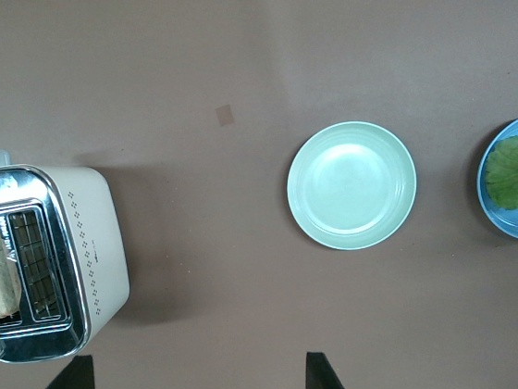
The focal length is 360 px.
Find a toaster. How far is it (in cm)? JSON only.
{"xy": [52, 215], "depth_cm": 42.4}
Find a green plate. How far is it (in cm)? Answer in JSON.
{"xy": [352, 181], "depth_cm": 57.0}
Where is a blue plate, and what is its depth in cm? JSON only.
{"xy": [504, 219], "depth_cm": 55.6}
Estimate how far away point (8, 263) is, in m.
0.436
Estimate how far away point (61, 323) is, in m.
0.448
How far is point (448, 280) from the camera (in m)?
0.591
